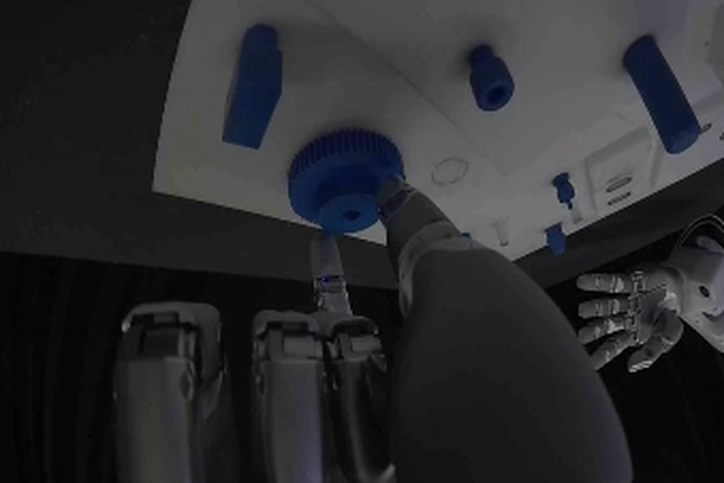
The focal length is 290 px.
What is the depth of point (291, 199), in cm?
14.2
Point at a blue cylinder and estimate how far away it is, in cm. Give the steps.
Location: (490, 80)
Edges: (492, 50), (492, 110)
Span in the image = 110 - 50 = 60 px
Real span: about 1.8 cm
Depth = focal length * real span / span in the image = 290 * 1.8 / 60 = 8.7 cm
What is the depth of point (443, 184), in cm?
18.4
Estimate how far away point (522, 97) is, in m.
0.106
